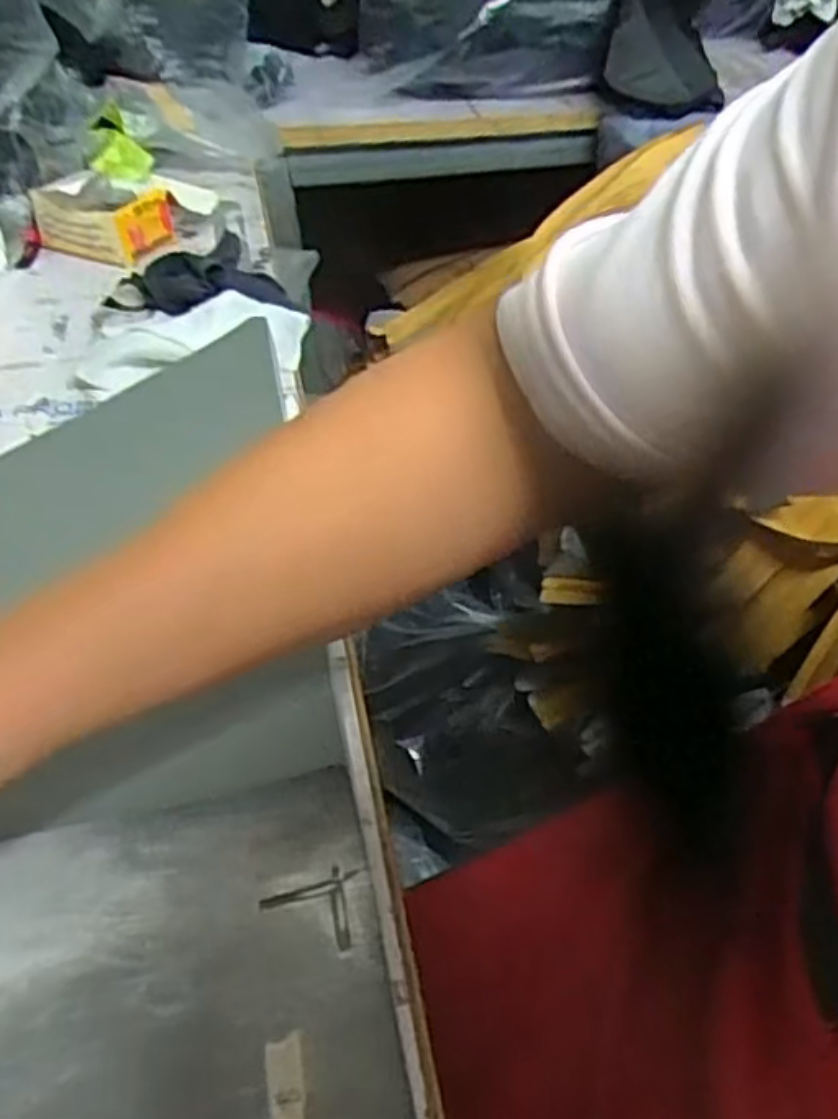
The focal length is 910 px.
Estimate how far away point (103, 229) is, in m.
0.76
